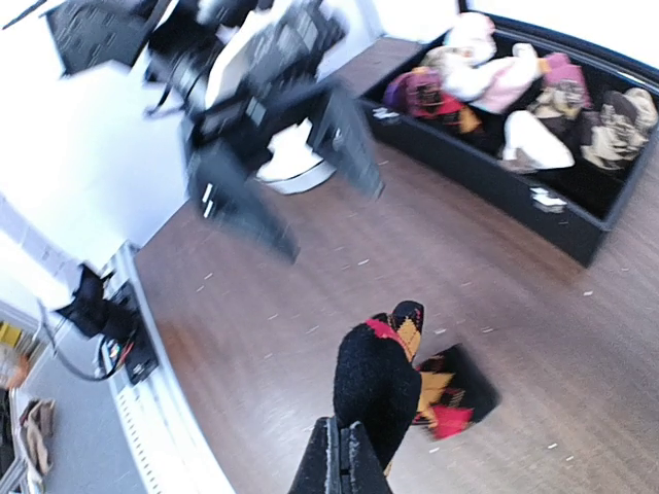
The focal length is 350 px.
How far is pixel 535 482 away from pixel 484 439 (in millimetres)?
65

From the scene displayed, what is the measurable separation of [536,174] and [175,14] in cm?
37.0

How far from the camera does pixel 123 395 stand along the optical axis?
1.417ft

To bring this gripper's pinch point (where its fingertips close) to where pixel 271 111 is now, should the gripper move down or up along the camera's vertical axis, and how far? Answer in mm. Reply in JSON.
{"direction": "up", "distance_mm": 134}

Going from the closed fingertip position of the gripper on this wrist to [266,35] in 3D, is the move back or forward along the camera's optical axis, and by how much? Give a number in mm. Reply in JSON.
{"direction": "forward", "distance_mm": 40}

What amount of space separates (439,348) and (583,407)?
15.5 cm

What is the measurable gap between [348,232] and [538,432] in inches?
12.20

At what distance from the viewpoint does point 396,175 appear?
45.0 cm

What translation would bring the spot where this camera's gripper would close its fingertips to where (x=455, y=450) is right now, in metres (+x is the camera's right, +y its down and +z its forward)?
(0.107, 0.130, 0.172)

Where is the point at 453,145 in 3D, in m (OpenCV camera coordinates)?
(0.127, -0.106, 0.348)

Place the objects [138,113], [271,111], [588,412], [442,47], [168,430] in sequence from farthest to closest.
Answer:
[138,113] → [442,47] → [168,430] → [588,412] → [271,111]

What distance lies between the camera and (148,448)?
372 millimetres

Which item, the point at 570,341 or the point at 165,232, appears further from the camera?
the point at 165,232

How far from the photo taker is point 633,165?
267 mm

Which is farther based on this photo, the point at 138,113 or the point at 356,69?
the point at 356,69

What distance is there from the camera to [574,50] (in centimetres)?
34.3

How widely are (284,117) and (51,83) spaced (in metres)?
0.488

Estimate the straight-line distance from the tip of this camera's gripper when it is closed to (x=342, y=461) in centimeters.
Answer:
2.0

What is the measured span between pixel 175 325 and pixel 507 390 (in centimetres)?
43.5

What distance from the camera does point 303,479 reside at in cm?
6.2

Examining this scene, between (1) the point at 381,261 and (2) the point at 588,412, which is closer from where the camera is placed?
(2) the point at 588,412

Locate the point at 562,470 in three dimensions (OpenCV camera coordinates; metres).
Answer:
(0.199, 0.197, 0.214)

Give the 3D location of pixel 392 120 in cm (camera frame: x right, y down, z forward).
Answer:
(7.2, -15.4, 41.3)

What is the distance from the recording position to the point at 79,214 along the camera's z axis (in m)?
0.541

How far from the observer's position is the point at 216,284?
475 mm

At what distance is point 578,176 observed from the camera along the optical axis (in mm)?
305

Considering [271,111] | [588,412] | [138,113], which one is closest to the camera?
[271,111]
